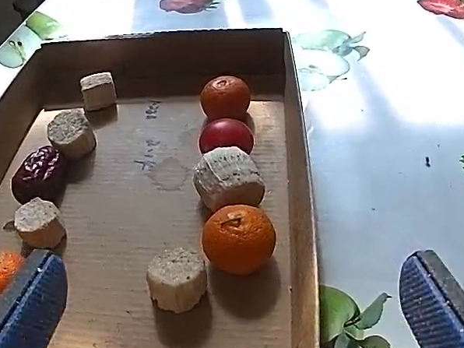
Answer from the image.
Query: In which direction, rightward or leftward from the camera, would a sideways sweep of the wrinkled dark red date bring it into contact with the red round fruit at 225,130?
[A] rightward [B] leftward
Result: A
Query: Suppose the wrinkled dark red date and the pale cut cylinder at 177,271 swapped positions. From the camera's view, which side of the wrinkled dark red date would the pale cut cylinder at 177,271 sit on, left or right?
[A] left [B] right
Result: A
